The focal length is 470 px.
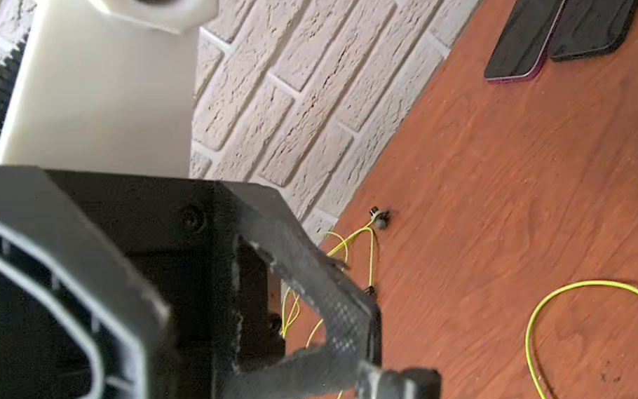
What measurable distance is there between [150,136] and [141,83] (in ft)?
0.05

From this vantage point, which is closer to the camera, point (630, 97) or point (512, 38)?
point (630, 97)

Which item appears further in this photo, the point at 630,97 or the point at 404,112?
the point at 404,112

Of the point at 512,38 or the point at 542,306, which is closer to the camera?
the point at 542,306

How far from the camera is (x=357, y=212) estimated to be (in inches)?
22.43

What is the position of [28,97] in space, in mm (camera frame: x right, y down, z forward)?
(-75, -25, 148)

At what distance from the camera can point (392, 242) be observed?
1.563 feet

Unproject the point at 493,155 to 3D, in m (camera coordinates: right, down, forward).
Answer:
(0.153, -0.036, 0.394)

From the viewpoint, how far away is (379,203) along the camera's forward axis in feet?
1.75

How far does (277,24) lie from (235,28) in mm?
47

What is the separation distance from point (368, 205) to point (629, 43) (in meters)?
0.31

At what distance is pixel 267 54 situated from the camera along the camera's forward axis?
23.28 inches

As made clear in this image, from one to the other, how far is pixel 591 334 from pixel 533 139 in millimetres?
165

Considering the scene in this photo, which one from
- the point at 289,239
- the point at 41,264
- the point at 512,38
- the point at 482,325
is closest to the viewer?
the point at 41,264

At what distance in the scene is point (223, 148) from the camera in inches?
24.33

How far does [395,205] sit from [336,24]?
22.9 centimetres

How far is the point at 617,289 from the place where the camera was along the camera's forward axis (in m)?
0.24

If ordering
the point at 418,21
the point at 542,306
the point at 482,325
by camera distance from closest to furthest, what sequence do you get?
the point at 542,306 → the point at 482,325 → the point at 418,21

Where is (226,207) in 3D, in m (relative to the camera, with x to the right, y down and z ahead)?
(-0.026, 0.003, 0.154)

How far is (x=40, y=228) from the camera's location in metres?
0.09

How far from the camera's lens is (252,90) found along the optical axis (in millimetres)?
602

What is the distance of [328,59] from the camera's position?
0.60m

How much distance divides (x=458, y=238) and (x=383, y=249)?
0.11 meters
